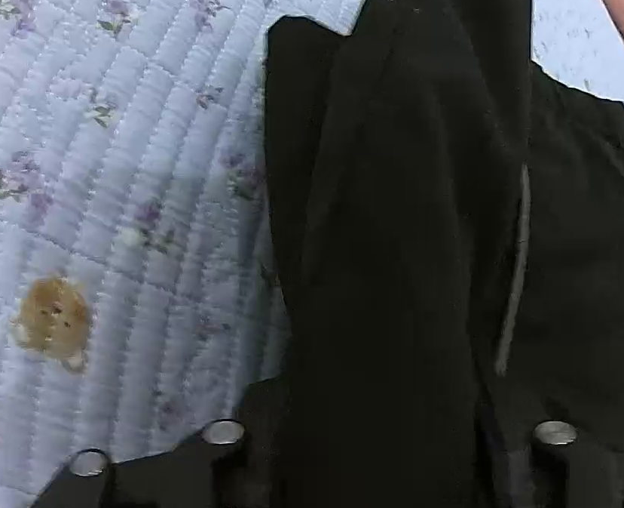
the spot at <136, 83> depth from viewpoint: 12.8 centimetres
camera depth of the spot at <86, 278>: 11.3 centimetres
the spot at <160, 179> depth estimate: 13.2 centimetres
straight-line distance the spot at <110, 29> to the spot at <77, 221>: 6.0 centimetres
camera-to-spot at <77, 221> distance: 11.4 centimetres
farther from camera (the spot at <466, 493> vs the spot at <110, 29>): The spot at <110, 29>
